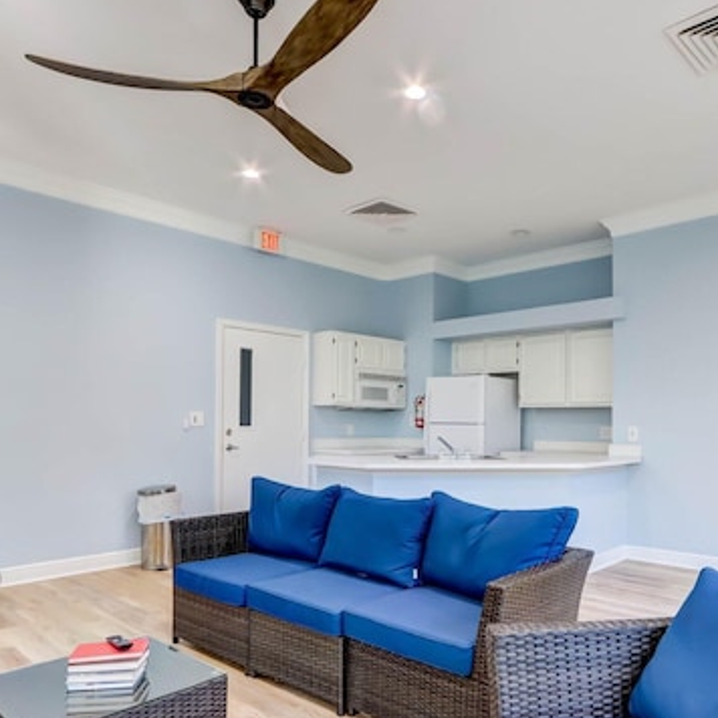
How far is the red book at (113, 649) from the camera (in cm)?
184.6
